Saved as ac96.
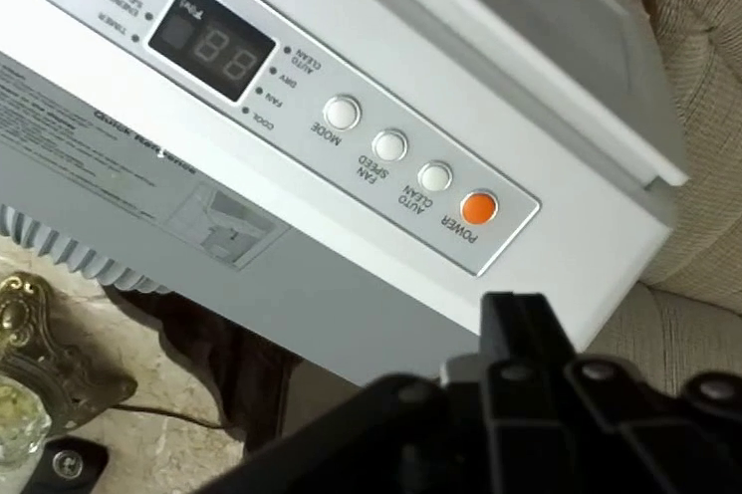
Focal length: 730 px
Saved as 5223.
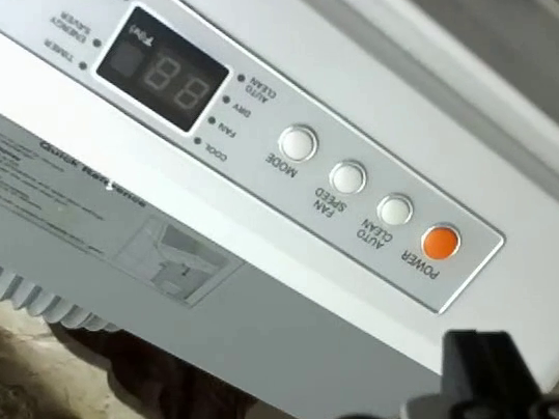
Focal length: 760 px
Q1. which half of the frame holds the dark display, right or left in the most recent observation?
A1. left

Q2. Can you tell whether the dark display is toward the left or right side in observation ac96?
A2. left

